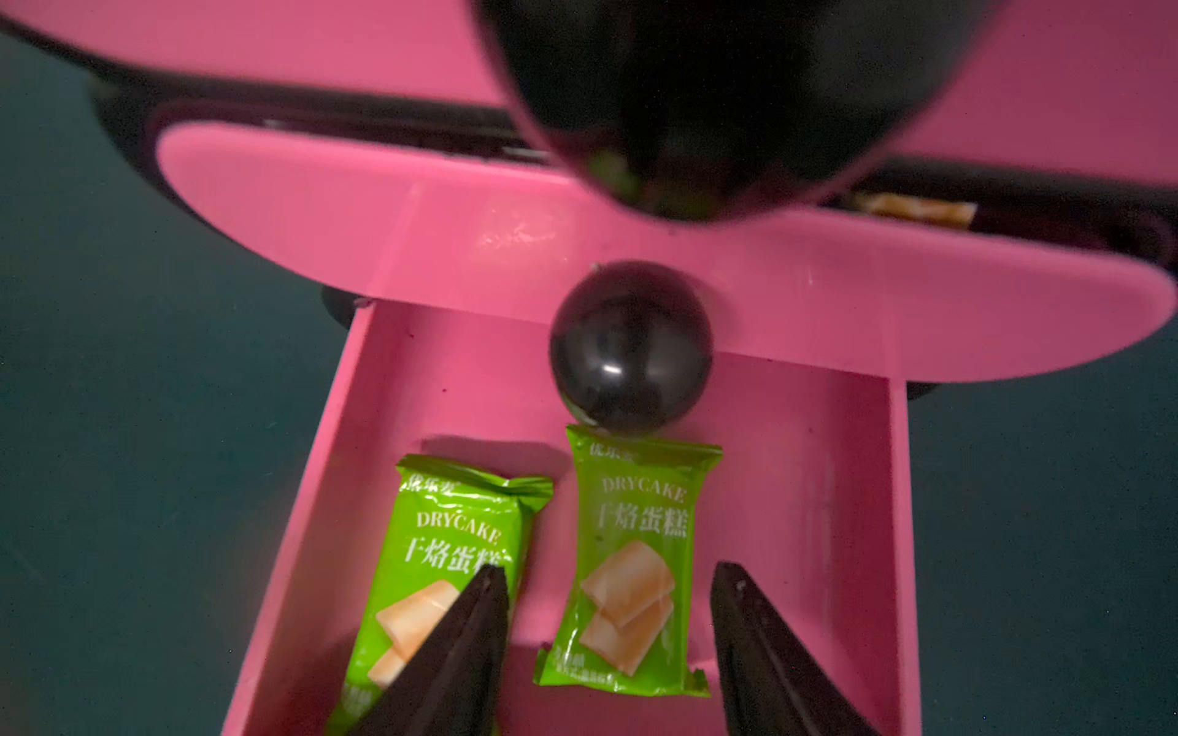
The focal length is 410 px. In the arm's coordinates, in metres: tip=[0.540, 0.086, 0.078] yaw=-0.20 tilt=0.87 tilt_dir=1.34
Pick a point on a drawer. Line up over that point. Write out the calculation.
Drawer: at (829, 476)
Where the gripper would land: (594, 586)
Offset right in the image ≈ 0.086 m
Offset up in the image ≈ 0.033 m
Image right, in the arm's axes = (cos(yaw), sin(yaw)) = (cos(-0.20), sin(-0.20)) = (0.980, -0.199)
Image up, in the arm's axes = (-sin(yaw), cos(yaw)) = (0.199, 0.980)
Move = offset right * image right + offset up * image up = 0.086 * (0.980, -0.199) + 0.033 * (0.199, 0.980) = (0.091, 0.015) m
Target = tip + move = (0.540, 0.086) + (0.091, 0.015) = (0.631, 0.101) m
Distance to move = sqrt(0.091^2 + 0.015^2) = 0.092 m
Already lined up (within 0.02 m)? 0.092 >= 0.02, so no
